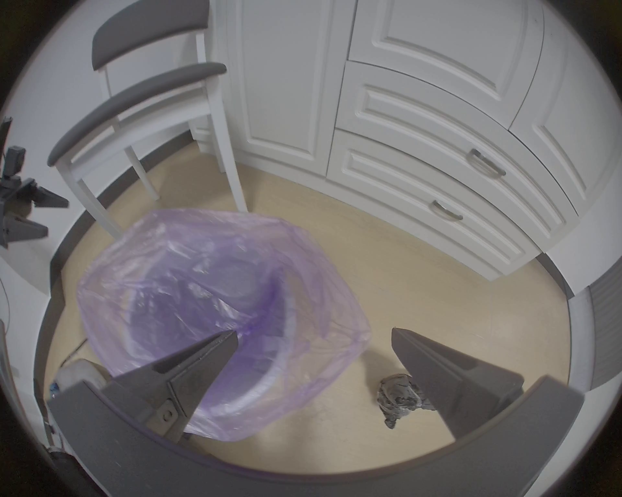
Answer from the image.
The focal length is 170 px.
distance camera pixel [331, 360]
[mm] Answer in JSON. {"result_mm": 342}
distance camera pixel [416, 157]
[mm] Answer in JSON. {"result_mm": 357}
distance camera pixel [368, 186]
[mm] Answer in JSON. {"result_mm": 502}
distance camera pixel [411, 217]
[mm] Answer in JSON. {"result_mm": 512}
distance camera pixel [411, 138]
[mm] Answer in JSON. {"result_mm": 327}
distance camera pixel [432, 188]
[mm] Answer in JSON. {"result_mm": 394}
